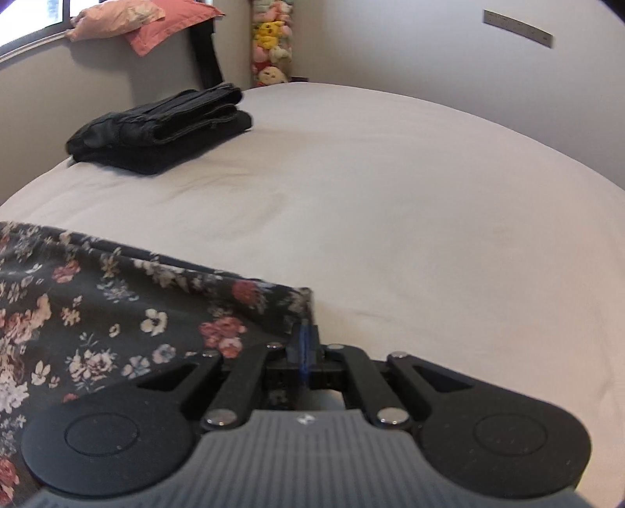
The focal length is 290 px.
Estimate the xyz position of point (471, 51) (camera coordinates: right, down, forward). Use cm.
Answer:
(90.2, -113.9, 112.5)

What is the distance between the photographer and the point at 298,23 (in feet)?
4.900

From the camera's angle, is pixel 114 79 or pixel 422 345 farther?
pixel 114 79

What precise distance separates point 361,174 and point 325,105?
0.382m

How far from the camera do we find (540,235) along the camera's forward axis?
27.1cm

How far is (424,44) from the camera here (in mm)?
1246

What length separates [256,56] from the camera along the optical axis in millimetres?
1598

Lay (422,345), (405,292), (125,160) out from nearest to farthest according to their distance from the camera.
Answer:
(422,345), (405,292), (125,160)

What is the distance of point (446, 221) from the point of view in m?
0.275

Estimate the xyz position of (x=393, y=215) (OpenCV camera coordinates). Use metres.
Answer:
(0.083, -0.042, 0.278)

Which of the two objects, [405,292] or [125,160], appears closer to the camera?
[405,292]

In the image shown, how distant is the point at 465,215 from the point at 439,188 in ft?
0.189

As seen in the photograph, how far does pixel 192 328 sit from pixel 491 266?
9.55 inches

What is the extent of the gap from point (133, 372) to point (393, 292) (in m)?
0.175

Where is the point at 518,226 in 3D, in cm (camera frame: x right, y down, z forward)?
(24.9, -3.7, 27.9)

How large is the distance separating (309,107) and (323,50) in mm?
1413

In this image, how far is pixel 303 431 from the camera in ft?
0.171

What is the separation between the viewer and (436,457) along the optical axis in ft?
0.135

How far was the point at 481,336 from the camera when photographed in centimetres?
17.4

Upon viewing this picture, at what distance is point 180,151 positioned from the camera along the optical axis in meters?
0.345

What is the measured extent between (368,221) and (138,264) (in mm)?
199

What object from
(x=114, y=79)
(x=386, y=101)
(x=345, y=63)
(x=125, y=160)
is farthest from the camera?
(x=345, y=63)

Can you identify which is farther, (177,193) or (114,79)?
(114,79)
